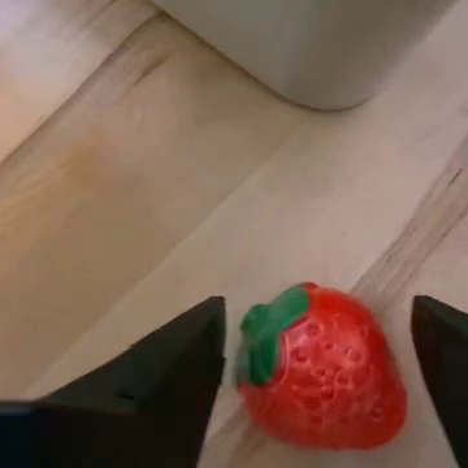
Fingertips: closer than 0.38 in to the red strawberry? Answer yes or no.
No
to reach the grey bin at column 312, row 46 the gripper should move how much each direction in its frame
Left by 0.1 in, up by 2.5 in and forward by 0.4 in
